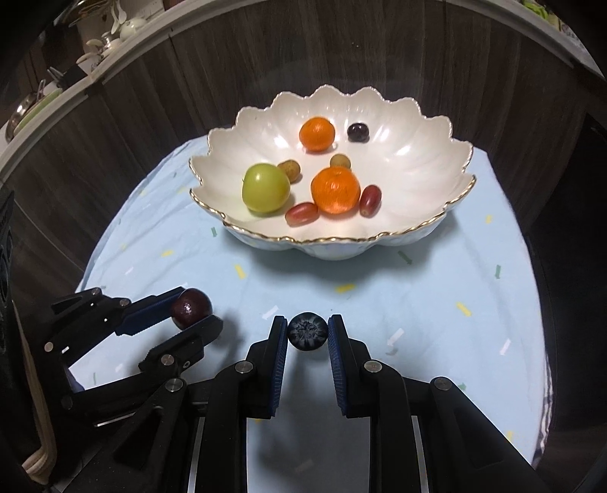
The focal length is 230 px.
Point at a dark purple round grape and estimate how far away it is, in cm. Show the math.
Pixel: (306, 331)
Edge pixels: (293, 317), (321, 345)
Span in pixels = √((321 - 293)² + (345 - 317)²) = 40 px
Actual span ≈ 2.0 cm
Distance from the camera = focal length · actual span / span in pixels = 230 · 2.0 / 40 = 11.5 cm
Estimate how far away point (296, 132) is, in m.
0.289
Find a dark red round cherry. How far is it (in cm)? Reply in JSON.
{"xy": [192, 305], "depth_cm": 12.9}
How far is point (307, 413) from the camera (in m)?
0.133
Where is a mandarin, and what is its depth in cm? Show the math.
Pixel: (336, 187)
Edge pixels: (312, 196), (359, 184)
Span in pixels = √((359 - 312)² + (196 - 184)²) = 49 px
Actual span ≈ 4.3 cm
Distance from the camera = focal length · actual span / span in pixels = 230 · 4.3 / 49 = 20.2 cm
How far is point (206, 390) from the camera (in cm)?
6.9
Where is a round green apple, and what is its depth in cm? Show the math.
Pixel: (266, 187)
Edge pixels: (242, 188), (290, 188)
Span in pixels = 290 - 242 = 48 px
Actual span ≈ 4.4 cm
Distance from the camera = focal length · actual span / span in pixels = 230 · 4.4 / 48 = 21.1 cm
